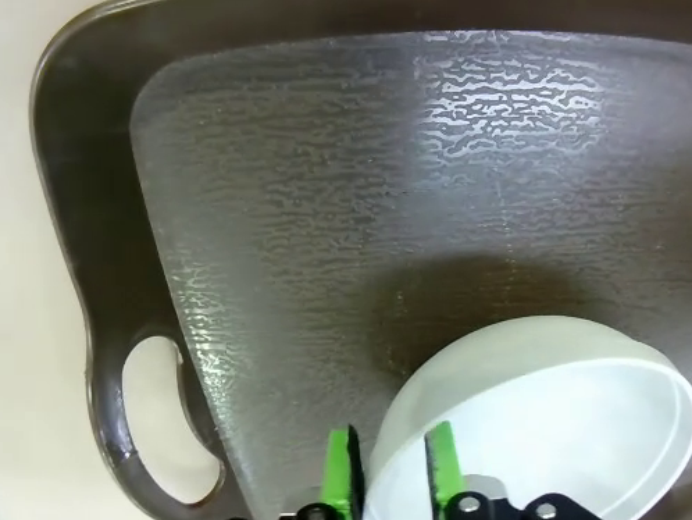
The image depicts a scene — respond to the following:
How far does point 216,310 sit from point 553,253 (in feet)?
0.367

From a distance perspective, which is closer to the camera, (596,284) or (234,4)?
(234,4)

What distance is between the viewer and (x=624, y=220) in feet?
0.512

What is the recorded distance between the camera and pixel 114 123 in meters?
0.125

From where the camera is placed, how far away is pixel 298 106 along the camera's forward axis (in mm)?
128

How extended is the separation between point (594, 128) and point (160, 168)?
0.129 metres

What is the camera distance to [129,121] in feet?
0.411

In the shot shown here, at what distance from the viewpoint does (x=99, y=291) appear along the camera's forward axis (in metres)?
0.146

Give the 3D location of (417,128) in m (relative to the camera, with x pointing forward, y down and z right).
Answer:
(0.134, -0.036, 0.019)

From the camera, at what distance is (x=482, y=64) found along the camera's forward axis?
0.128 m

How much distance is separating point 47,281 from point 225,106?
3.18 inches

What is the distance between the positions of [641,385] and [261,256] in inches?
5.22

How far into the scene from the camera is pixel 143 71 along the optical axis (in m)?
0.120

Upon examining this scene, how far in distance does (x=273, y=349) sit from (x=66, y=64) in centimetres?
11.0

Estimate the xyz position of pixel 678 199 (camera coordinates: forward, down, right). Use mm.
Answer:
(155, -23, 120)

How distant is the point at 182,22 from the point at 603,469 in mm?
204

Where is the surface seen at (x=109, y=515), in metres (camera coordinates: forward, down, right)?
(0.201, 0.120, -0.114)

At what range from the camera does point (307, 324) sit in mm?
162

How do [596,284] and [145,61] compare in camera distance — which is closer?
[145,61]

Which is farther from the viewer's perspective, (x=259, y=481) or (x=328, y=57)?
(x=259, y=481)

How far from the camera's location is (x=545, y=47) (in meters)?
0.127
